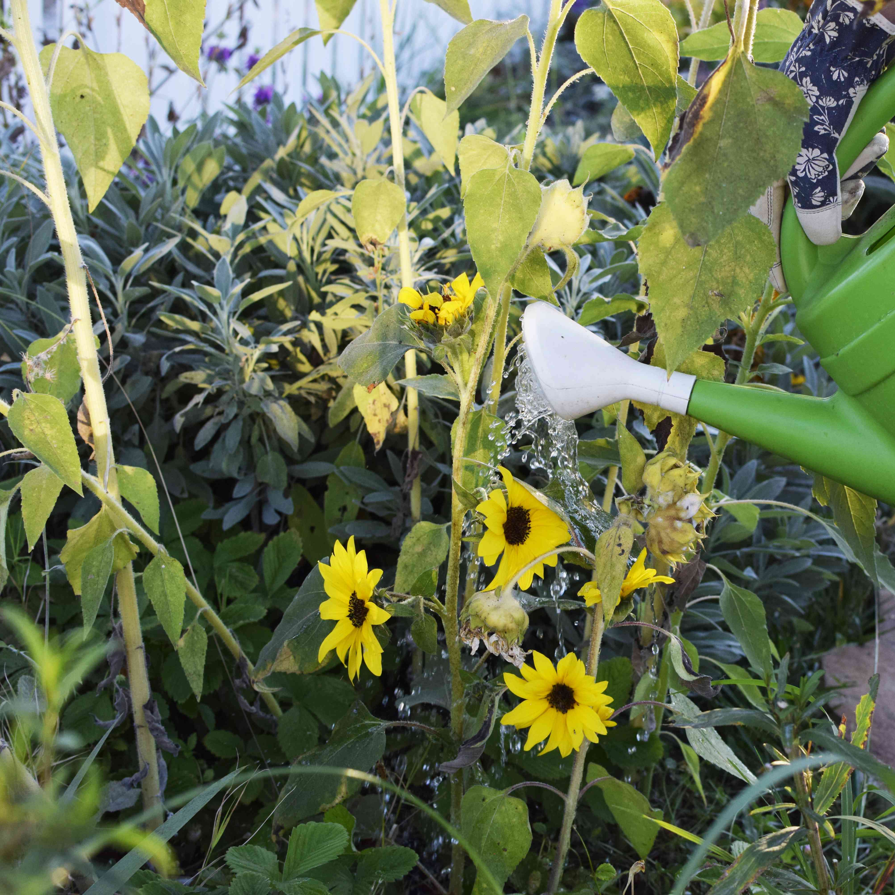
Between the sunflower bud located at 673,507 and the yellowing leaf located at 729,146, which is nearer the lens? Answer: The yellowing leaf, by the look of it.
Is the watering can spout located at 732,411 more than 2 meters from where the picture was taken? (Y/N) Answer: N
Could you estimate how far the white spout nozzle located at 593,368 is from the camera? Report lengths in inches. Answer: The camera is 34.4 inches from the white spout nozzle located at 593,368.
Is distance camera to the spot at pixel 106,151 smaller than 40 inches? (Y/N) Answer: Y
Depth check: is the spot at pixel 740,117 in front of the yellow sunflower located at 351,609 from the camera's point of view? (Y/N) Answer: Y
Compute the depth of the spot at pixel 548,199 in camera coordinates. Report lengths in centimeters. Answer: About 85.5 centimeters from the camera.
